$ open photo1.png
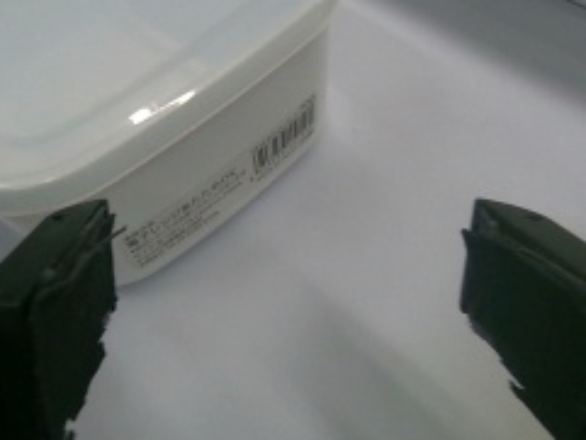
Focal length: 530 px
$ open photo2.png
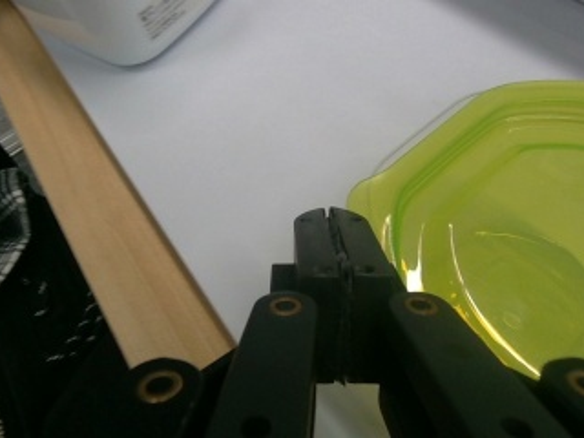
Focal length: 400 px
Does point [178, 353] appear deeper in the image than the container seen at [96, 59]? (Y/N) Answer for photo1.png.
Y

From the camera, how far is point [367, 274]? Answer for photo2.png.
0.079 m

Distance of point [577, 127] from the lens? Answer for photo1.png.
0.180 m

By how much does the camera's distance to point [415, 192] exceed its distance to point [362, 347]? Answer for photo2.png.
0.087 m

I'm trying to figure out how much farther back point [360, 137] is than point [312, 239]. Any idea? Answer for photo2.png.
0.097 m

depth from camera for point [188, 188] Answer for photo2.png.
0.194 m

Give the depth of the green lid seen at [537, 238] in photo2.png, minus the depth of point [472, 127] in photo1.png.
-0.034 m

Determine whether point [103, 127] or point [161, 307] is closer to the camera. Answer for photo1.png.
point [103, 127]

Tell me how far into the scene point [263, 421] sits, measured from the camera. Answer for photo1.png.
0.140 m

